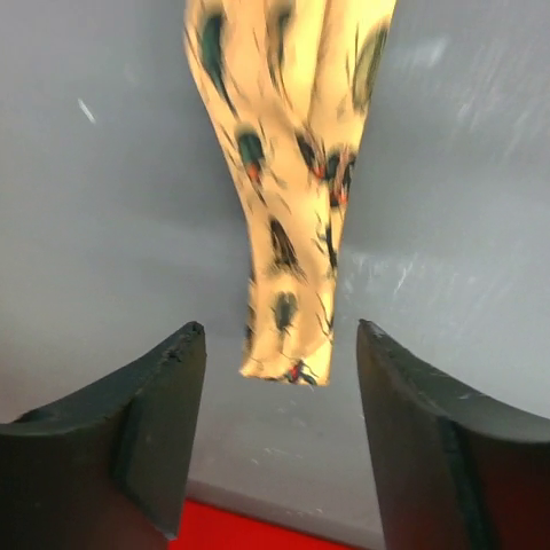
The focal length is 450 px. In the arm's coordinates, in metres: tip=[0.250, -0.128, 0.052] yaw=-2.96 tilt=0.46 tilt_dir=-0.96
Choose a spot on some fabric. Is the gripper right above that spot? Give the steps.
Fabric: pixel (284, 69)
Where the gripper would land: (286, 315)
Error right in the picture ≈ 0.001 m
Error up in the picture ≈ 0.080 m
Picture right, in the arm's axes = (cos(yaw), sin(yaw)) = (cos(-2.96), sin(-2.96)) = (-0.984, -0.181)
Picture up, in the arm's axes = (-sin(yaw), cos(yaw)) = (0.181, -0.984)
Move = error right × picture right + error up × picture up = 0.001 × (-0.984, -0.181) + 0.080 × (0.181, -0.984) = (0.013, -0.079) m
New position = tip + move = (0.250, -0.128) + (0.013, -0.079) = (0.263, -0.207) m
Length of the move = √(0.013² + (-0.079)²) = 0.080 m
Lined up (within 0.02 m)? 0.080 ≥ 0.02, so no
